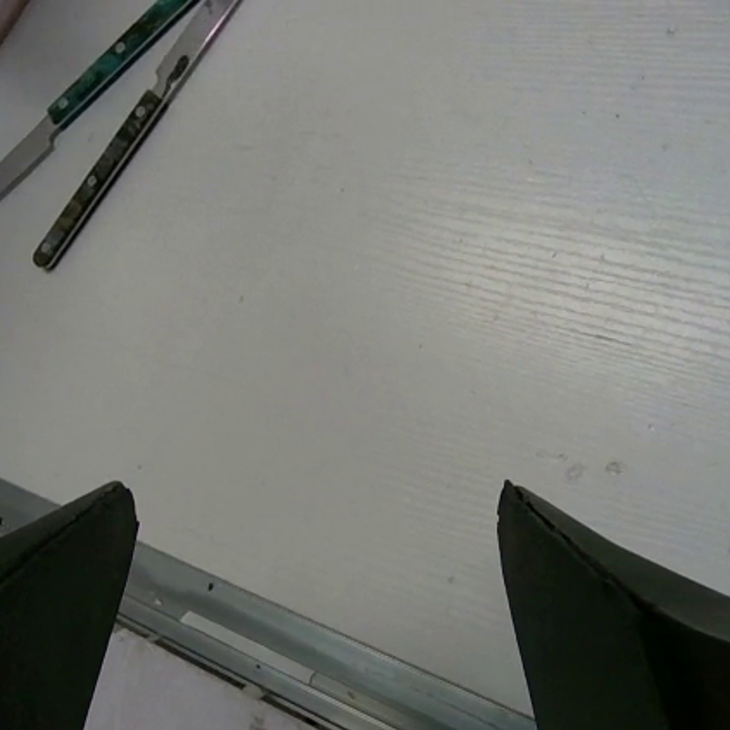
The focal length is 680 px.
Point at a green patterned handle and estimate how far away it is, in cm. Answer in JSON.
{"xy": [149, 111], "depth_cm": 35.6}
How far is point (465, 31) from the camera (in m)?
0.303
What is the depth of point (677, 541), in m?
0.256
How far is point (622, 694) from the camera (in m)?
0.084
